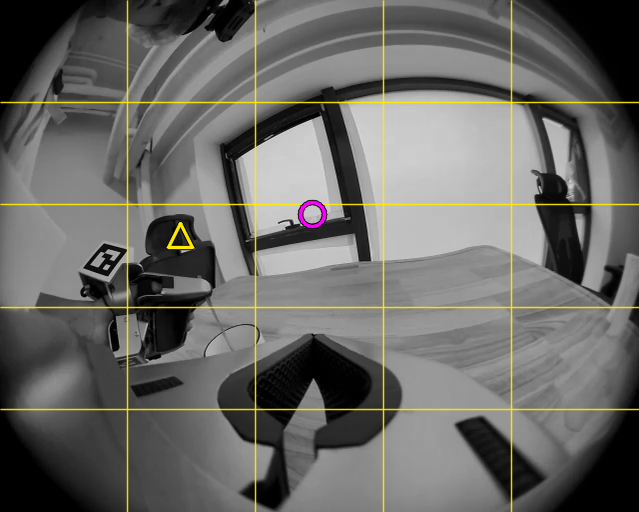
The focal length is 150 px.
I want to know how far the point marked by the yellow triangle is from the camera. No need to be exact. 0.58 metres
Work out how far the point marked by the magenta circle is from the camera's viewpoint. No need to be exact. 0.99 metres
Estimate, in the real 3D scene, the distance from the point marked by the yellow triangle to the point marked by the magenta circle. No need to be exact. 0.78 metres
